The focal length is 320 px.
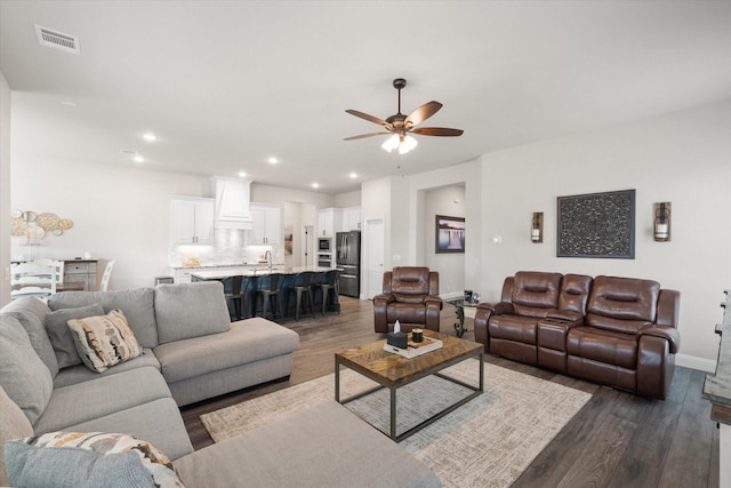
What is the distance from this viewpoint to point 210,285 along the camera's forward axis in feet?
10.9

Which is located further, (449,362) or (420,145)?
(420,145)

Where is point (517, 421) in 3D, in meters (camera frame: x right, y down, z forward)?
(1.18, 1.37, 2.50)

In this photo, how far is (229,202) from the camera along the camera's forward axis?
24.7 feet

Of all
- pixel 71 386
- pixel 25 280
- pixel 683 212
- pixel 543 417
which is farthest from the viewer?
pixel 25 280

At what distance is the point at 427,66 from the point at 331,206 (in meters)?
7.36

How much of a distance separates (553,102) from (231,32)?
3299 millimetres

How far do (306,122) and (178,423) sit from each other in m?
3.57

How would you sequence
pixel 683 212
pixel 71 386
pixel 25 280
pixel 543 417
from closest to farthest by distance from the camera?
pixel 71 386 → pixel 543 417 → pixel 683 212 → pixel 25 280

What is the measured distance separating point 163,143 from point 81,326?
3.69m

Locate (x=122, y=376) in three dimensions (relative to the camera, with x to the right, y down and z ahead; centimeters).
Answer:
(-162, 89, 215)

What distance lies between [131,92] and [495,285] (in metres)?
5.59

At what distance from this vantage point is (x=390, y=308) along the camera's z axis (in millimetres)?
4613

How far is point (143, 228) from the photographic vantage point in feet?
22.4

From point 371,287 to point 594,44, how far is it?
20.6 ft

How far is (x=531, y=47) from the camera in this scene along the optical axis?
2.58 m

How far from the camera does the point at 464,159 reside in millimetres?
6000

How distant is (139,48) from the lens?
2.62m

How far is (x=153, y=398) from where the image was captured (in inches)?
75.2

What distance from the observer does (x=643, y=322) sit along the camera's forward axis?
3258mm

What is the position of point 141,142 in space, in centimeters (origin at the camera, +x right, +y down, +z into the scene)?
(-348, -158, 498)

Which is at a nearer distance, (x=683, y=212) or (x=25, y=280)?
(x=683, y=212)

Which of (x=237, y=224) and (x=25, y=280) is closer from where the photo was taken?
(x=25, y=280)
